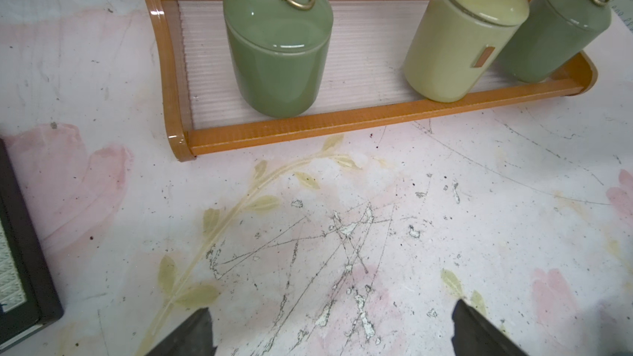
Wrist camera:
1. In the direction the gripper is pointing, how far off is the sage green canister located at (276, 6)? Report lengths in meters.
About 0.123 m
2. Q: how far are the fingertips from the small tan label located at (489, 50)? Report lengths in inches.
About 9.2 in
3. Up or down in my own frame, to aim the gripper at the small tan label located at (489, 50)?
Up
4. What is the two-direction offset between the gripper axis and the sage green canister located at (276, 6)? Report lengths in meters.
0.036 m to the left and 0.108 m up
